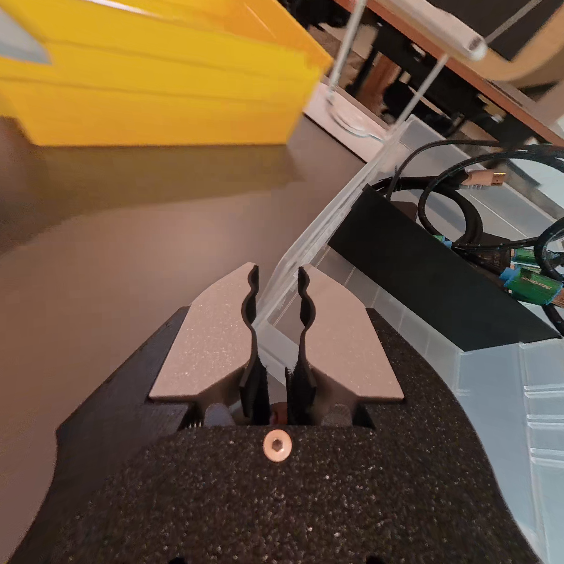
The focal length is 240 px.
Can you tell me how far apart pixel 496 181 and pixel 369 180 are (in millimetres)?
125

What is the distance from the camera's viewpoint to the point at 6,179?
17.4 centimetres

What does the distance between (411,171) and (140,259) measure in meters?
0.321

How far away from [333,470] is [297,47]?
1.263 ft

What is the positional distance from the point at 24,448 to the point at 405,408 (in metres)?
0.173

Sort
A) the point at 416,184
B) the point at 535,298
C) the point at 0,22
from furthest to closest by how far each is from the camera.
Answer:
the point at 416,184 → the point at 535,298 → the point at 0,22

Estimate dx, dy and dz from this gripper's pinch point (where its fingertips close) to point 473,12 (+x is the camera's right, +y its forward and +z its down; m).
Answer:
(0.224, 0.130, -0.305)

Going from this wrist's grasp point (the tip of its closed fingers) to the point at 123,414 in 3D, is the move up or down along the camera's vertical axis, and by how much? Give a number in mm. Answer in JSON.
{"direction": "down", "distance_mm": 41}

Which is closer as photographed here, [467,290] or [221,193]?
[467,290]

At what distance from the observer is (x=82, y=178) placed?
0.196 metres

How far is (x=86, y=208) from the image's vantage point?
185 millimetres

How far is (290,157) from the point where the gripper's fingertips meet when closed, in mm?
238

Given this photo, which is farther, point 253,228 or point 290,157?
point 290,157

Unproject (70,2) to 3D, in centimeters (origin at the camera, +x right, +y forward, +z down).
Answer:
(-12.2, 13.7, -16.1)

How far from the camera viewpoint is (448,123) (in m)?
1.418

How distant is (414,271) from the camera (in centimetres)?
22.1

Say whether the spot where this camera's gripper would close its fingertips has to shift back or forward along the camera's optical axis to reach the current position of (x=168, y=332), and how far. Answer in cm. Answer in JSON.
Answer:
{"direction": "back", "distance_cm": 6.3}

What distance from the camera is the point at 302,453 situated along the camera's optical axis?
49 millimetres

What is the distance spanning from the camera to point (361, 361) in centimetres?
7.3

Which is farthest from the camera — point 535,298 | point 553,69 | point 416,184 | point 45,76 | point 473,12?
point 553,69

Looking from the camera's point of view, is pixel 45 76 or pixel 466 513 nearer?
pixel 466 513

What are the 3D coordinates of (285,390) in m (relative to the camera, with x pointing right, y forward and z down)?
(0.003, 0.169, 0.078)

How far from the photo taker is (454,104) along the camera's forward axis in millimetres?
1273

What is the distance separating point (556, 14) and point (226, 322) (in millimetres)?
469

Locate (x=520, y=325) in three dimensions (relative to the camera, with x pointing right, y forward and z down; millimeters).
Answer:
(202, 201, 37)

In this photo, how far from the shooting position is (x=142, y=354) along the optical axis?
7.4cm

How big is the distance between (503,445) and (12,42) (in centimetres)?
39.5
